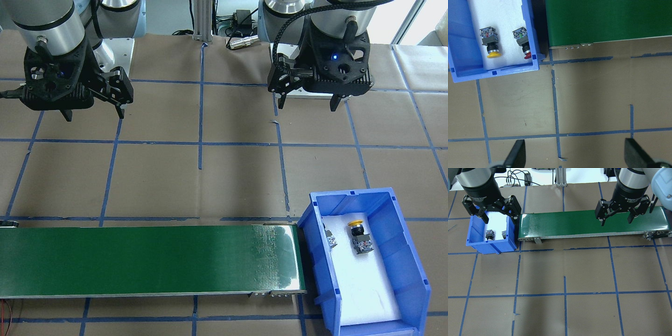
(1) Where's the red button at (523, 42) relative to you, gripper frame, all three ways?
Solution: Left: 114 millimetres, up: 138 millimetres, forward: 285 millimetres
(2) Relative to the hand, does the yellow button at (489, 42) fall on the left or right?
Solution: Left
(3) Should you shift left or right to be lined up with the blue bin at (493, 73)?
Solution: Left
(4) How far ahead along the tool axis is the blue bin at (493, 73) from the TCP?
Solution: 217 millimetres
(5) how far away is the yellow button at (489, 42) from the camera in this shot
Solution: 434 millimetres
